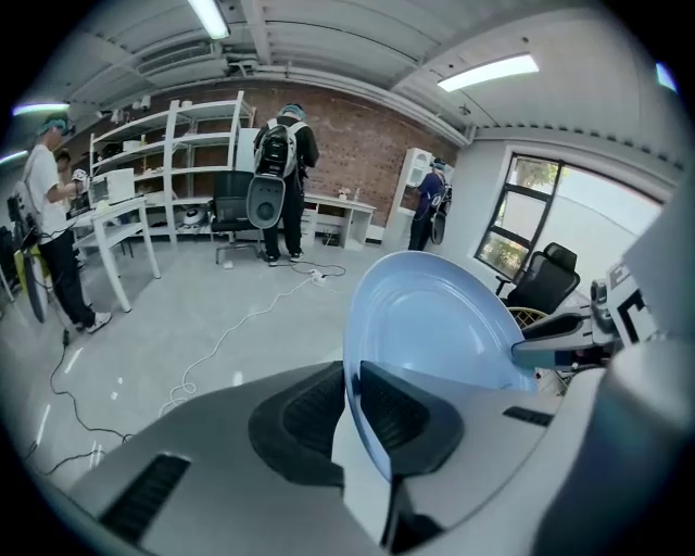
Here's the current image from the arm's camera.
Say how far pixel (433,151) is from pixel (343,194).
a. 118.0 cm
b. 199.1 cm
b
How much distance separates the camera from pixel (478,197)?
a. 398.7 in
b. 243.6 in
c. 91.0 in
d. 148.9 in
c
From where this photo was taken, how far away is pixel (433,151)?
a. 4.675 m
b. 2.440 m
b
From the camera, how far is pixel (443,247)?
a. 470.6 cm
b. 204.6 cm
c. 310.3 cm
c
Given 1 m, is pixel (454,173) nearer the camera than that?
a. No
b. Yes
a
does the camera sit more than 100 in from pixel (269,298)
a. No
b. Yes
a
